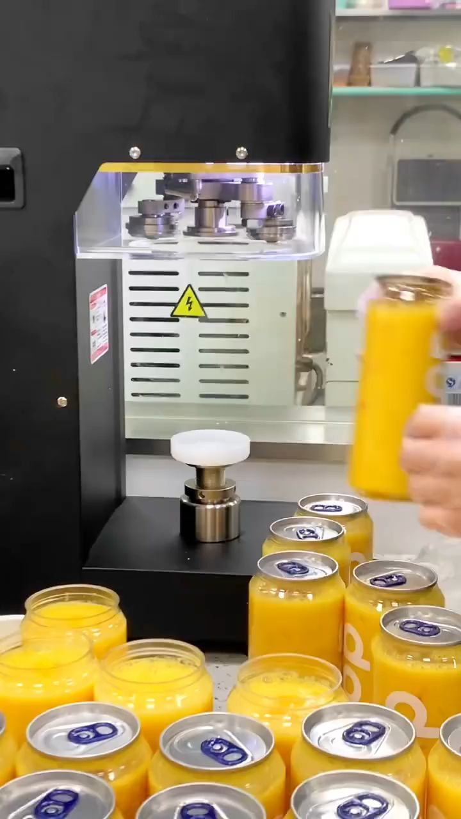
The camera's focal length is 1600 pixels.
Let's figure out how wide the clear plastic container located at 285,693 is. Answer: Measured across, the clear plastic container located at 285,693 comes to 7.4 cm.
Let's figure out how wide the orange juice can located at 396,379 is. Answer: Measured across, the orange juice can located at 396,379 comes to 5.1 cm.
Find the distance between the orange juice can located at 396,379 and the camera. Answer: The distance between the camera and the orange juice can located at 396,379 comes out to 102.7 cm.
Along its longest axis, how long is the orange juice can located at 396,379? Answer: In the real world, the longest dimension of the orange juice can located at 396,379 is about 14.5 cm.
